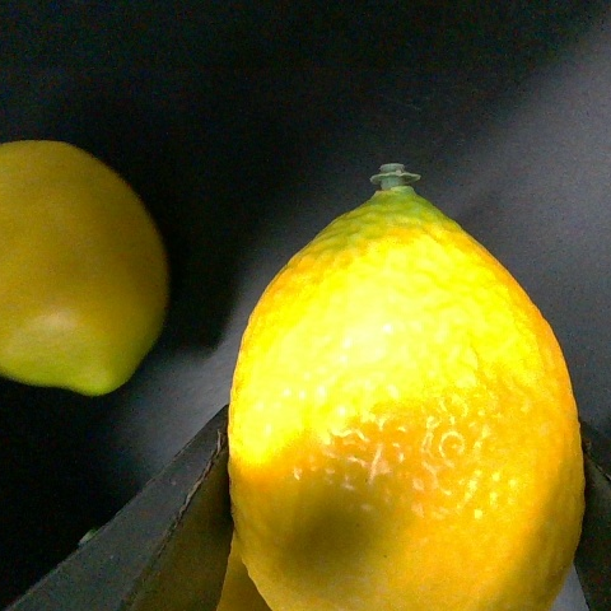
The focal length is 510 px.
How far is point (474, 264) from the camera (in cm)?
7.9
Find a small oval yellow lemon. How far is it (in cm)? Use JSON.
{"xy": [406, 382], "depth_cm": 6.9}
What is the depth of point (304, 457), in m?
0.071
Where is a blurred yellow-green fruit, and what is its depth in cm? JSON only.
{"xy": [50, 267], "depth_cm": 12.6}
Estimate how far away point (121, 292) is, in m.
0.135
